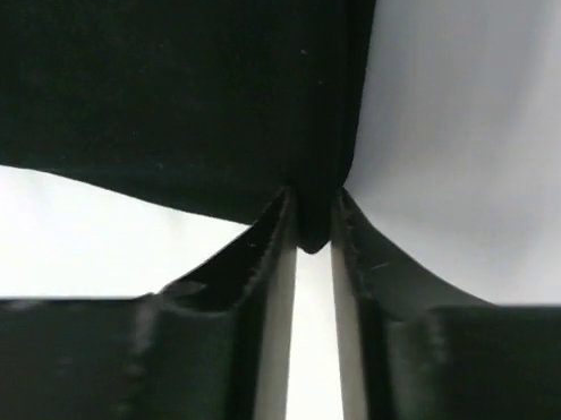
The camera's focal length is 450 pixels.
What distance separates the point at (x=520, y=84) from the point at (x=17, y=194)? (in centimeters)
approx. 23.3 cm
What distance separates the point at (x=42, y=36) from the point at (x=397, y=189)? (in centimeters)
approx. 13.4 cm
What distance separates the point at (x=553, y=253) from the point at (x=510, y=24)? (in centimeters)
approx. 6.4 cm
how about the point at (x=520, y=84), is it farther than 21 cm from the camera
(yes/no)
no
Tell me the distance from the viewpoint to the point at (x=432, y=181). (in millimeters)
approx. 125 mm
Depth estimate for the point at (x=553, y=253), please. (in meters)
approx. 0.119 m
